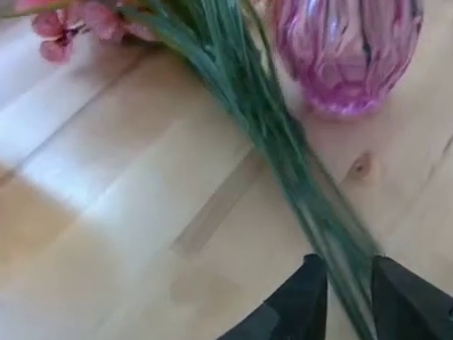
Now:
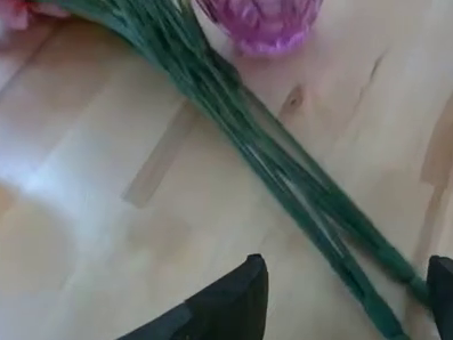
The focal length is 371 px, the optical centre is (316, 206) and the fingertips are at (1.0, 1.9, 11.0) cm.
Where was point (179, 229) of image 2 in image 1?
[225, 287]
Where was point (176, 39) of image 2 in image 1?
[258, 86]
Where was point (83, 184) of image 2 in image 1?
[139, 220]
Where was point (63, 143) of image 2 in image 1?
[126, 174]
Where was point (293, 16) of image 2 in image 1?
[374, 84]
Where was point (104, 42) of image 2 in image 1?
[183, 78]
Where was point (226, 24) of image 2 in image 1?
[304, 82]
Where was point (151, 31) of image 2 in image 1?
[235, 74]
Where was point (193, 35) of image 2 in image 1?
[272, 86]
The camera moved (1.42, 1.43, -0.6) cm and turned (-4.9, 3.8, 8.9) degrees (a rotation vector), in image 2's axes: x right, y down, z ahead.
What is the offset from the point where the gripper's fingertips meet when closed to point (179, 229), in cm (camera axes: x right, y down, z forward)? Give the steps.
Match in image 1: (225, 287)
Lens distortion: small
With the camera's turn undone = (225, 287) rotated by (4.9, -3.8, -8.9) degrees = (212, 270)
Parallax in y = 270 − 229 = 41 px
Pixels from centre = 270 − 206 = 64 px
Depth = (focal length × move down − pixels from centre × move ahead) / parallax = (371 × 1.43 − 64 × (-0.6)) / 41 = (530.53 − (-38.4)) / 41 = 568.93 / 41 = 13.9 cm
Right of the camera = (x − centre x) × depth / focal length = (179 − 316) × 13.9 / 371 = -5.1 cm
Down from the camera = (y − centre y) × depth / focal length = (229 − 206) × 13.9 / 371 = 0.9 cm
Offset = (right, down, depth) − fingertips = (-5.1, 0.9, 13.9) − (1.0, 1.9, 11.0) = (-6.1, -1.0, 2.9) cm
Between the fingers? no
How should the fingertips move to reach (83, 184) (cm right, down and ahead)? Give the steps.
Match in image 1: (139, 220)
Lens distortion: small
With the camera's turn undone = (139, 220) rotated by (4.9, -3.8, -8.9) degrees = (110, 218)
Parallax in y = 218 − 184 = 34 px
Pixels from centre = 218 − 206 = 12 px
Depth = (focal length × move down − pixels from centre × move ahead) / parallax = (371 × 1.43 − 12 × (-0.6)) / 34 = (530.53 − (-7.2)) / 34 = 537.73 / 34 = 15.8 cm
Right of the camera = (x − centre x) × depth / focal length = (83 − 316) × 15.8 / 371 = -9.9 cm
Down from the camera = (y − centre y) × depth / focal length = (184 − 206) × 15.8 / 371 = -0.9 cm
Offset = (right, down, depth) − fingertips = (-9.9, -0.9, 15.8) − (1.0, 1.9, 11.0) = (-10.9, -2.8, 4.8) cm
Between the fingers? no
